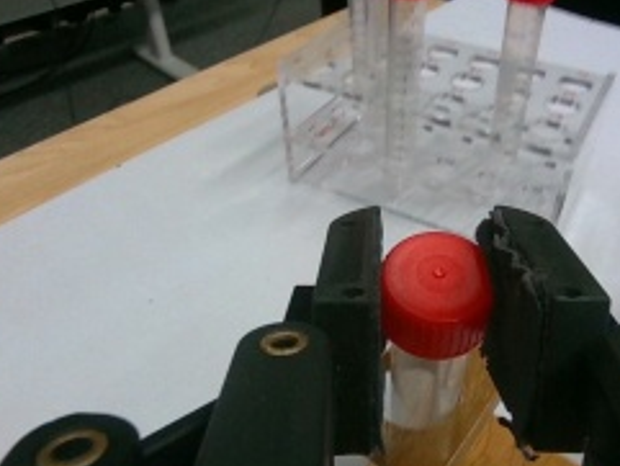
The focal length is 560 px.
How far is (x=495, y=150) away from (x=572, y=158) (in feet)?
0.11

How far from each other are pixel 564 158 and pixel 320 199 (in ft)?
0.46

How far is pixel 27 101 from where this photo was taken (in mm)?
1694

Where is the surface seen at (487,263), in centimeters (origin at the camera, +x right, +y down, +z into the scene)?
(2.8, 0.5, 8.5)

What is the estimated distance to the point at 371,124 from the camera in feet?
0.93

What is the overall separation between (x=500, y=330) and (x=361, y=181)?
240mm

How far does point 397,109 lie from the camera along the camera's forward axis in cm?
26.3

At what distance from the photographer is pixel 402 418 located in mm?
107

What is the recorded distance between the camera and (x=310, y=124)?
301 millimetres

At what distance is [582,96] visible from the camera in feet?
0.83

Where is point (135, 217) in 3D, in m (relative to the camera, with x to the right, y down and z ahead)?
(-0.094, -0.008, 0.321)

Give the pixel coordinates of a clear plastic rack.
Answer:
(456, 127)

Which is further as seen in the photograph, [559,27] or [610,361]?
[559,27]

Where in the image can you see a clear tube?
(433,315)

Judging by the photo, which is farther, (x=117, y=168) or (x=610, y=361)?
(x=117, y=168)

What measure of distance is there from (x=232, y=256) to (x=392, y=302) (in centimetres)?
21.5

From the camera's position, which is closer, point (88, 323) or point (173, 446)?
point (173, 446)

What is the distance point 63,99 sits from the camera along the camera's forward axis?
5.541 ft

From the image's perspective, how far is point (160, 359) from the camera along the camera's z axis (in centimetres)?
24.9
